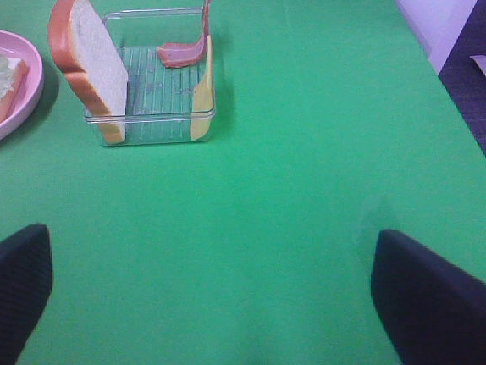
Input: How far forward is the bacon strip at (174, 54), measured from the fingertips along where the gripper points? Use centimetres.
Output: About 44.7 centimetres along the axis.
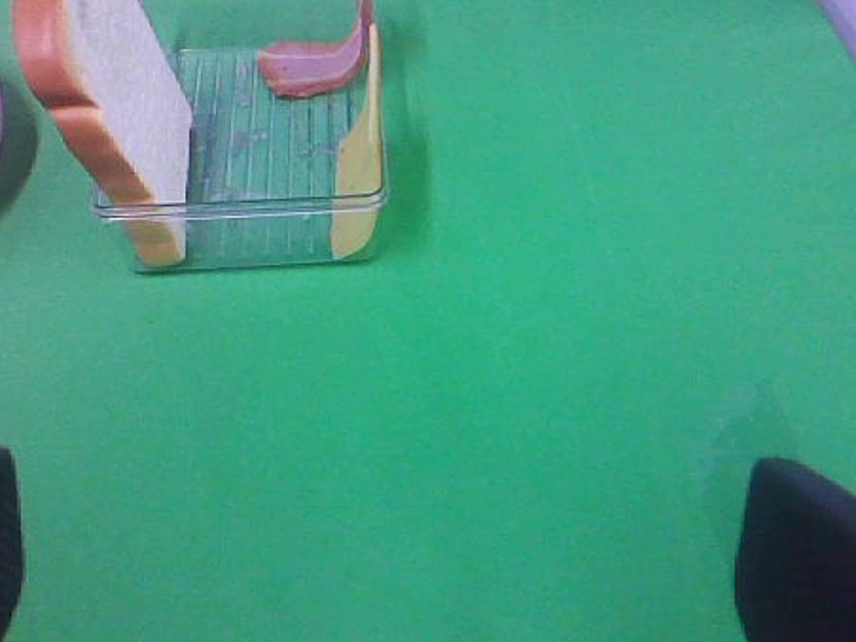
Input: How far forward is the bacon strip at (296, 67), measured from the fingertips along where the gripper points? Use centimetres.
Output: About 44.7 centimetres along the axis.
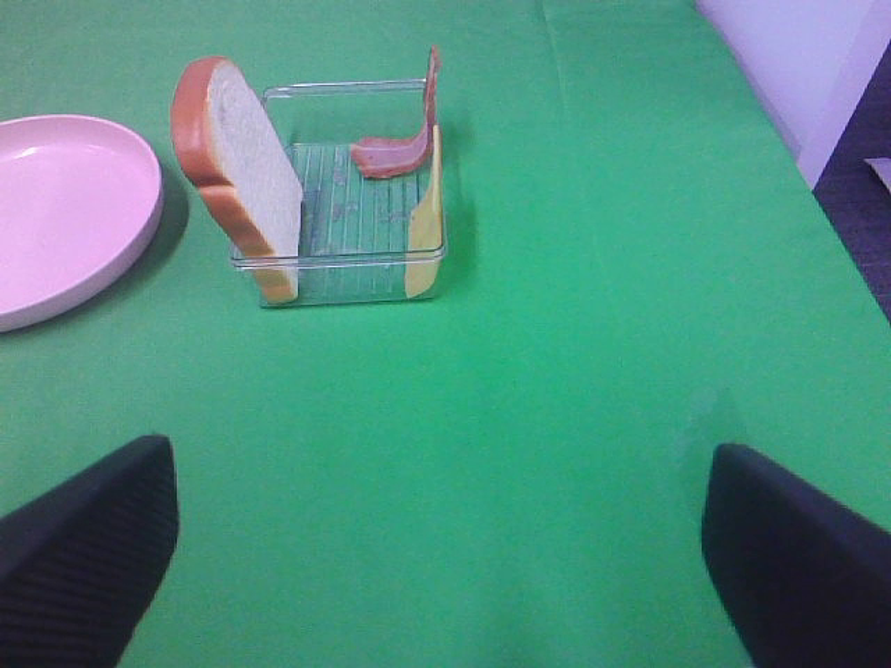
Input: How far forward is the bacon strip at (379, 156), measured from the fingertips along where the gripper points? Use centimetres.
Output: About 44.7 centimetres along the axis.
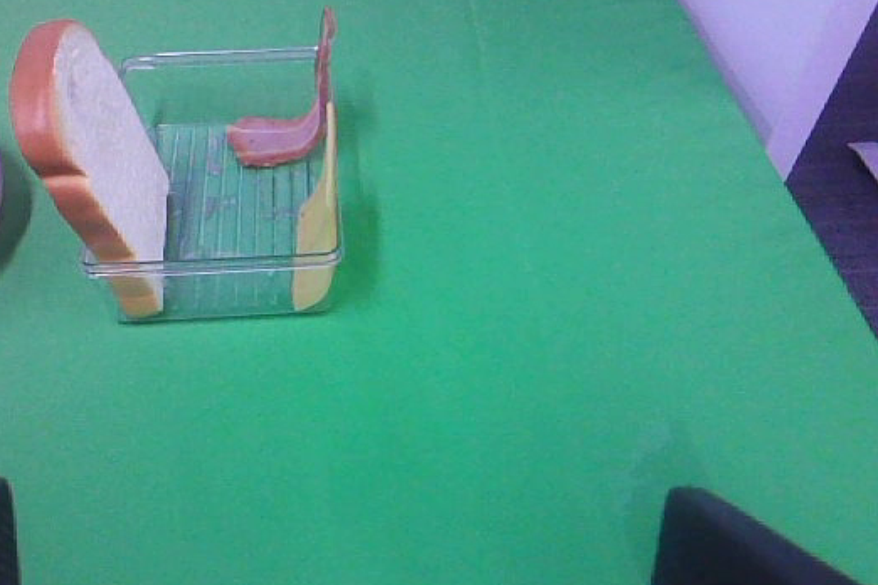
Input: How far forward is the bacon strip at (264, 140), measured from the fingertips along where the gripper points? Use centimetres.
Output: About 44.7 centimetres along the axis.
